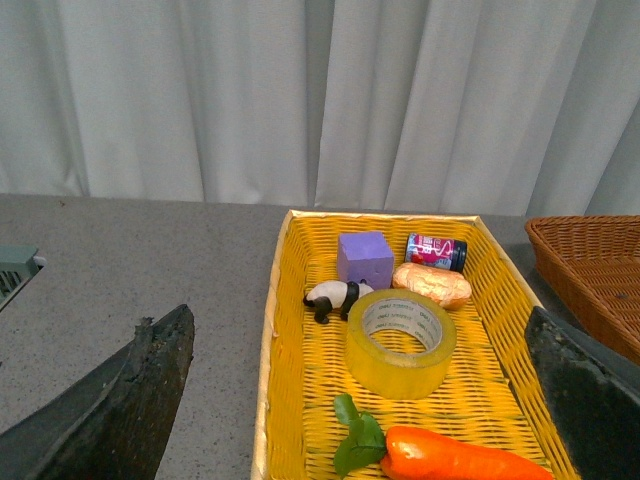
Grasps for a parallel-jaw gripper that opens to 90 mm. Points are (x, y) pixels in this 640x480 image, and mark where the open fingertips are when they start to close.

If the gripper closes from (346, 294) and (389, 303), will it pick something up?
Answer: No

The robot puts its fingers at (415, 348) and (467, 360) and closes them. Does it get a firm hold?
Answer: Yes

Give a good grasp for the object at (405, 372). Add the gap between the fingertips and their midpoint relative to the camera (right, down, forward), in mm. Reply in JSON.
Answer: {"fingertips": [[336, 325], [381, 334]], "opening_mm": 50, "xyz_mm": [44, 92, 442]}

